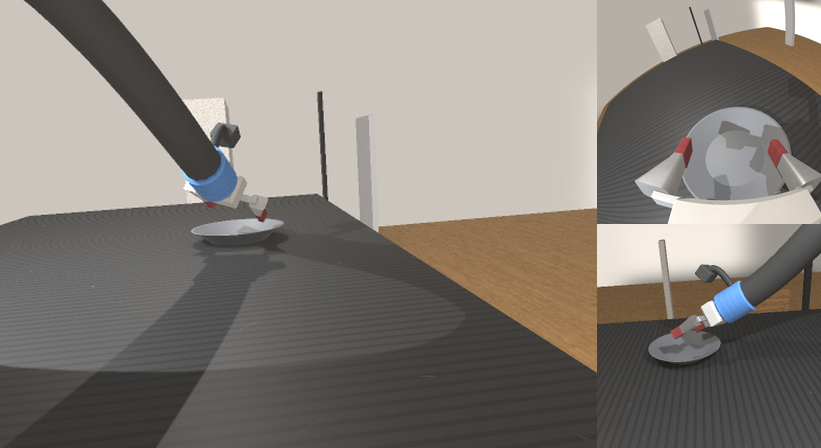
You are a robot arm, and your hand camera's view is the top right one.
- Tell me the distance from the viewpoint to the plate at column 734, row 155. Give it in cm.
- 15 centimetres
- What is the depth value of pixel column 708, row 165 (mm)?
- 154 millimetres
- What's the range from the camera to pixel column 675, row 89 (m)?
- 0.32 metres
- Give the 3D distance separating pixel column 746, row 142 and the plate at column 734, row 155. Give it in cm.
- 3 centimetres
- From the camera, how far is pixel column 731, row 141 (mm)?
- 166 millimetres
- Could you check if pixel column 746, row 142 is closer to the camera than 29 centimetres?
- yes
